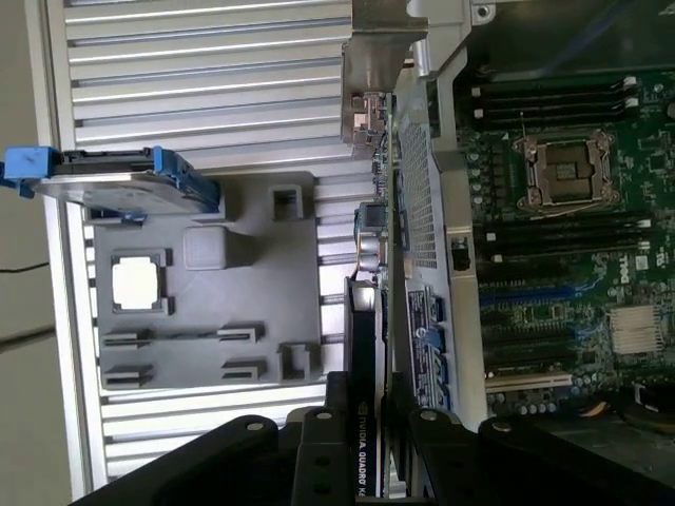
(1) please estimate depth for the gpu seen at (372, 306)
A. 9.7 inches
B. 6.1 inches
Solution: B
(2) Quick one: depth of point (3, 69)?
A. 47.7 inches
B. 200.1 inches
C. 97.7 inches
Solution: A
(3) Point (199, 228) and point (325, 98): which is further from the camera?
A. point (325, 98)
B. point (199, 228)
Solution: A
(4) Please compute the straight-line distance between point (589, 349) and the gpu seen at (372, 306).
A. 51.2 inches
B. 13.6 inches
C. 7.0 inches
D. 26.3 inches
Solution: B
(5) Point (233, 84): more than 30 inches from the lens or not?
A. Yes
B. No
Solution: B
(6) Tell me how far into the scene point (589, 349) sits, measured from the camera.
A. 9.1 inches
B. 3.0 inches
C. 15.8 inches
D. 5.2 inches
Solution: C
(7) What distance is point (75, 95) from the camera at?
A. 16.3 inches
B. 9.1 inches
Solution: A
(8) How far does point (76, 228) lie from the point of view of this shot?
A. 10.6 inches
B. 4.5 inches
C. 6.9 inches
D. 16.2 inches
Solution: D
